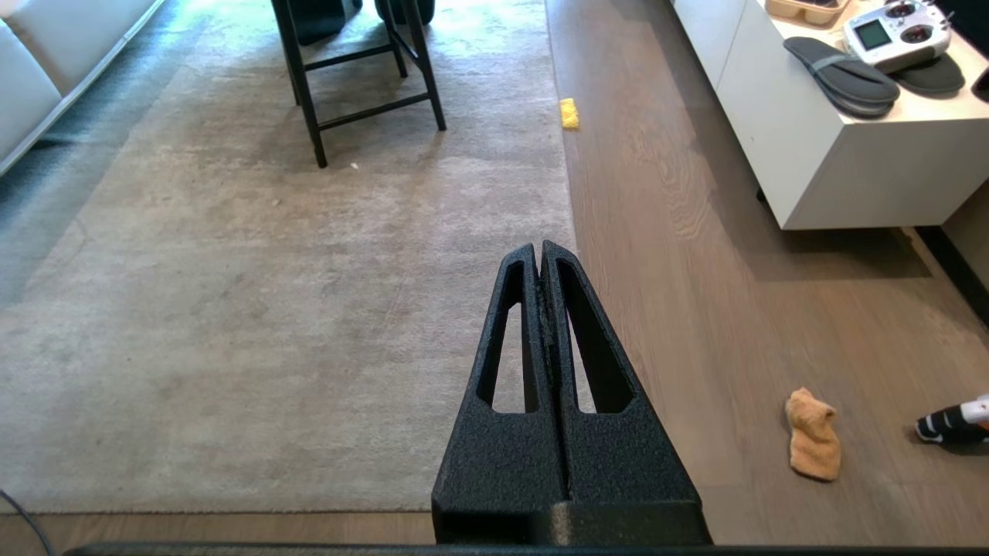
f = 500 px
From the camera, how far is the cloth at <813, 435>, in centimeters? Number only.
94.4
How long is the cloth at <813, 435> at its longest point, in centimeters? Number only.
16.9
